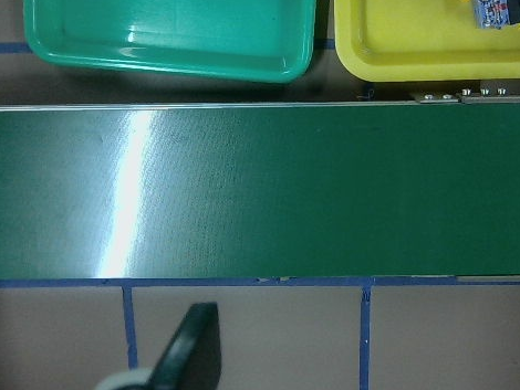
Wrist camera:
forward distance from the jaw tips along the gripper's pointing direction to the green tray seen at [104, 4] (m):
0.323
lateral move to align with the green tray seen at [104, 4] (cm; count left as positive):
22.1
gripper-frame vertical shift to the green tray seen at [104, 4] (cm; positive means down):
-13.3
